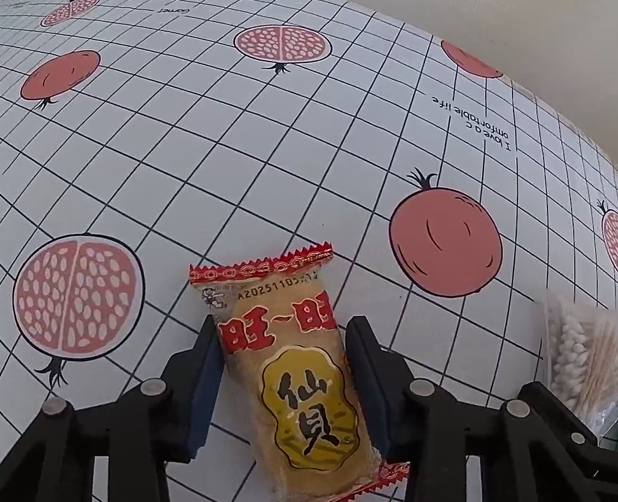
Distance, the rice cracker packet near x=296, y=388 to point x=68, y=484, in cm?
7.2 cm
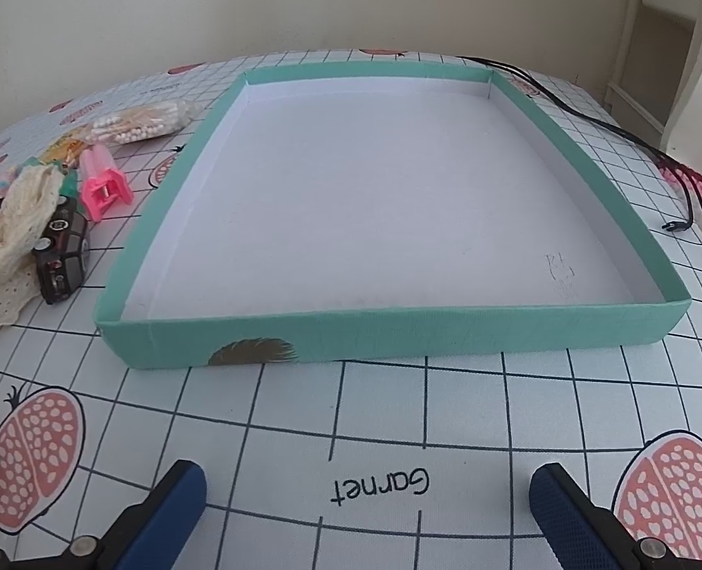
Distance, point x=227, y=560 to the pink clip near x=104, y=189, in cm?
22.4 cm
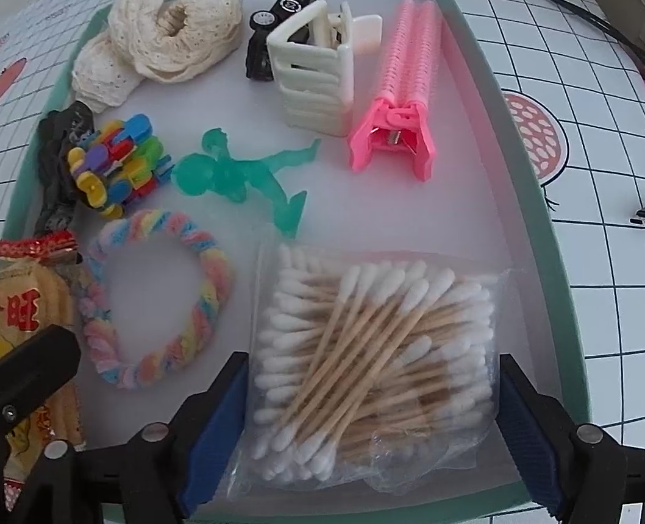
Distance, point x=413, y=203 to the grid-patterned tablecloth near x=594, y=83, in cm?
14.5 cm
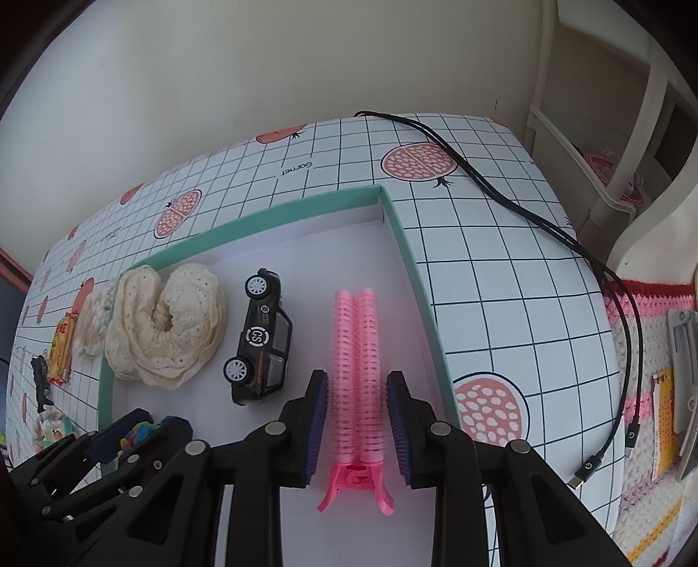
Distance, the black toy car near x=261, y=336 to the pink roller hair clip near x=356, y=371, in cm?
4.7 cm
